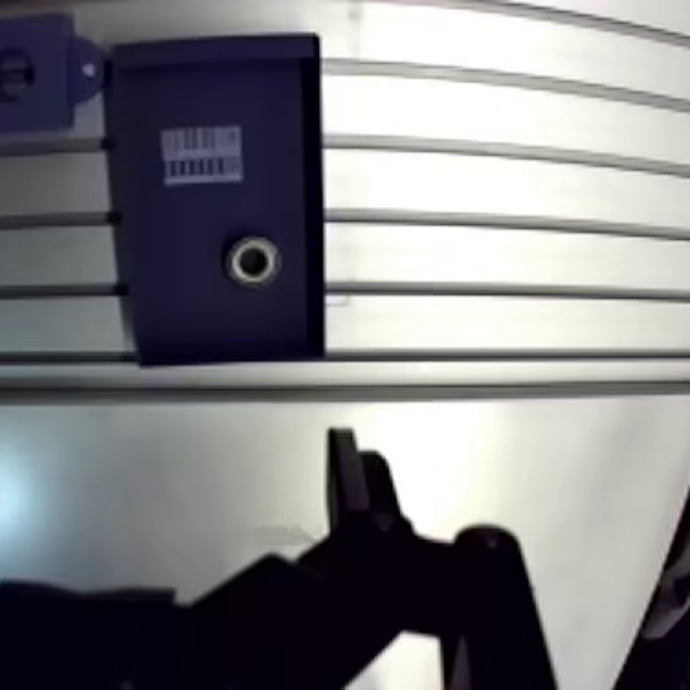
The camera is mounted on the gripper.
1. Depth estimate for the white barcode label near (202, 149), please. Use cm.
43.3 cm
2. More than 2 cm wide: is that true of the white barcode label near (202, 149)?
Yes
